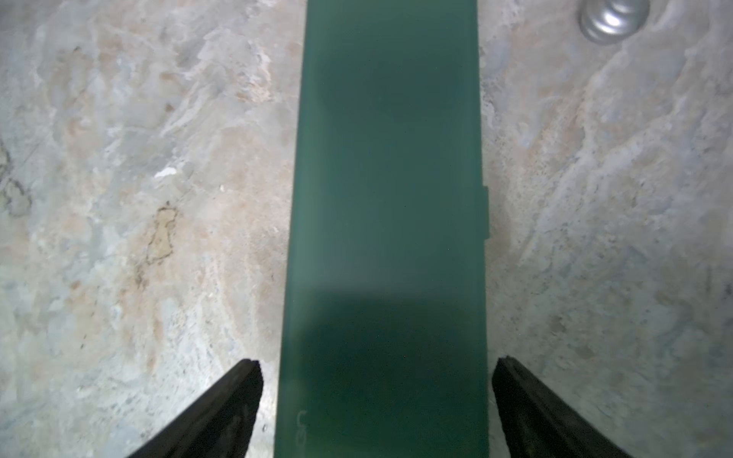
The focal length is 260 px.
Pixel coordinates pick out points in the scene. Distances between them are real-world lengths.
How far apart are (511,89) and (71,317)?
22.6cm

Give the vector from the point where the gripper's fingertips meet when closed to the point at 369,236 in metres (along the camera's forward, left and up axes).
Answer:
(0.002, 0.001, 0.047)

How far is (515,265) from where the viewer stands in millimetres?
109

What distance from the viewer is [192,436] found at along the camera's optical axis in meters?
0.067

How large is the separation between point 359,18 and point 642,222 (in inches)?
5.72

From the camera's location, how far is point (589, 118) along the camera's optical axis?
4.51 inches

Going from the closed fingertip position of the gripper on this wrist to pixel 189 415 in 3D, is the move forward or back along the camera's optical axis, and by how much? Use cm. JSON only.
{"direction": "back", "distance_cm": 2.6}

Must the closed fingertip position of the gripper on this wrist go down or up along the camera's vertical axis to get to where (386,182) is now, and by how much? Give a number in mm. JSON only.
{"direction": "up", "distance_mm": 67}

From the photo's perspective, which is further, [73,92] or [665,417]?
[73,92]

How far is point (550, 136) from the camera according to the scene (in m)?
0.115

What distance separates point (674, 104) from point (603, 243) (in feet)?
0.221

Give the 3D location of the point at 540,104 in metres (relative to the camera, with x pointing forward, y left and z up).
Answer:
(0.117, -0.077, 0.052)

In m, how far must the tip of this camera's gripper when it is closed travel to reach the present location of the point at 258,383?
0.046

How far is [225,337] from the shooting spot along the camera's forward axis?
113mm

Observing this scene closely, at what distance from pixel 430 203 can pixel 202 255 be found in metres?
0.105

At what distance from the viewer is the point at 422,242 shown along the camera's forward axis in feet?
0.317

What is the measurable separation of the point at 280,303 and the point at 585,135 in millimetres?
151

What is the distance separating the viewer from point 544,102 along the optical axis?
0.117 metres

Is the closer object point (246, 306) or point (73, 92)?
point (246, 306)

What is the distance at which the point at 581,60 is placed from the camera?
118 mm

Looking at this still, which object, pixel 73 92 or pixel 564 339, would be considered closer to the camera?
pixel 564 339

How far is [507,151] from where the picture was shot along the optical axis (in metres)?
0.115

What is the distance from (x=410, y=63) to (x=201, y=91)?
4.14 inches

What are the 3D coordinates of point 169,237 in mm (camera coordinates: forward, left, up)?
(121, 95, -5)

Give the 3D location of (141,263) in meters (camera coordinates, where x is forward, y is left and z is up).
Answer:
(0.120, 0.108, -0.016)
